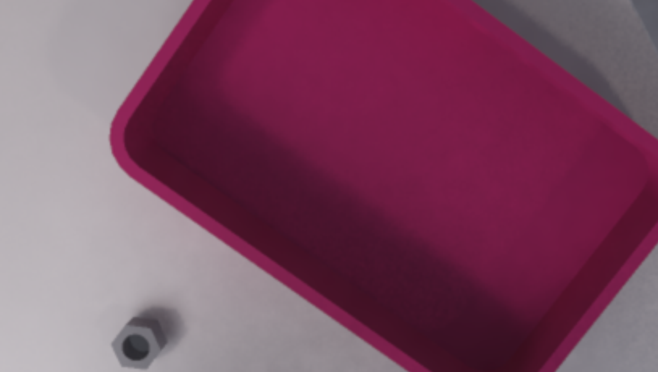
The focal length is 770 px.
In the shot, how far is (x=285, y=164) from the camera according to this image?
1.477 ft

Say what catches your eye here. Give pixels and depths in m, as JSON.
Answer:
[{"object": "nut", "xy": [130, 351], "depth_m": 0.478}, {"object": "tray", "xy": [396, 154], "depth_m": 0.442}]

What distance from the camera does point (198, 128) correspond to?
451 mm

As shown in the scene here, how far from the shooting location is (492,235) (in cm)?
44.6

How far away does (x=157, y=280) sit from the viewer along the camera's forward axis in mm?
475

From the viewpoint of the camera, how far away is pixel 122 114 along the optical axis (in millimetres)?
407

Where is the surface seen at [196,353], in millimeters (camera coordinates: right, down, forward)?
(-78, 100, 481)

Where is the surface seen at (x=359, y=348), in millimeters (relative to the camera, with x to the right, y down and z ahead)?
(19, 97, 471)

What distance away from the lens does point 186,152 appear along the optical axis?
1.492 ft

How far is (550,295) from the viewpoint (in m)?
0.449

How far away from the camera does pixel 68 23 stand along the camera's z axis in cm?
45.0
